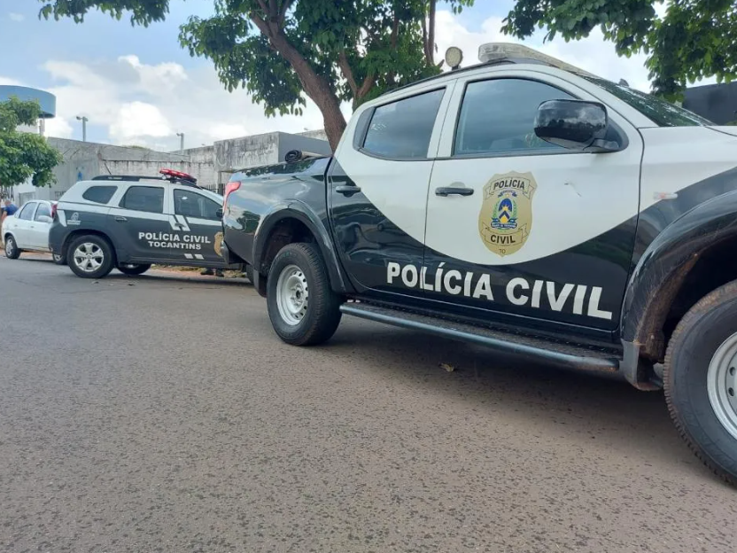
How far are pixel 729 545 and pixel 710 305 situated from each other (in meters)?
0.95

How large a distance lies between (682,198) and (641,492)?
1296 mm

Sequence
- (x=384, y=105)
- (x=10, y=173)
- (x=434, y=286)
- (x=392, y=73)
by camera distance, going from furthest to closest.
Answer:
(x=10, y=173) → (x=392, y=73) → (x=384, y=105) → (x=434, y=286)

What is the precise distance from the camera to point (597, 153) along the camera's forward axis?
2.95m

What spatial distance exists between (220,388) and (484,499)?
2.00 m

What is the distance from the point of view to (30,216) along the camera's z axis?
14.5 m

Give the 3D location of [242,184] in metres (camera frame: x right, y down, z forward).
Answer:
(-1.20, -0.87, 5.56)

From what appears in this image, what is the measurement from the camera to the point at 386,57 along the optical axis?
933 centimetres

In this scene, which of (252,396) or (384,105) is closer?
(252,396)

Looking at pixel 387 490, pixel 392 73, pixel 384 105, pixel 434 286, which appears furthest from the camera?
pixel 392 73

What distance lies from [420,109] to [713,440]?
9.01ft

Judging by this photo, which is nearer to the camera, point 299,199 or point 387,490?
point 387,490

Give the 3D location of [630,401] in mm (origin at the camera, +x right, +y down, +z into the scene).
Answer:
(1672, 801, 3740)

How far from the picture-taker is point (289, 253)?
16.2ft

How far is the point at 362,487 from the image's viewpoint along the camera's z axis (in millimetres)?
2477

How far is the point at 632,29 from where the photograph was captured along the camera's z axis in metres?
6.61

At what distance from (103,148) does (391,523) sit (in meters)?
31.5

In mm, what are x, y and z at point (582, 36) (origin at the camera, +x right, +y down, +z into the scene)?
(2429, -2721, 6649)

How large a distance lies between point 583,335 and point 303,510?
1.67 meters

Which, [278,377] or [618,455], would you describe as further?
[278,377]

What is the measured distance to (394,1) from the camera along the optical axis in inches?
370

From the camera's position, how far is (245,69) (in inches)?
414

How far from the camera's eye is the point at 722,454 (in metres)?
2.47
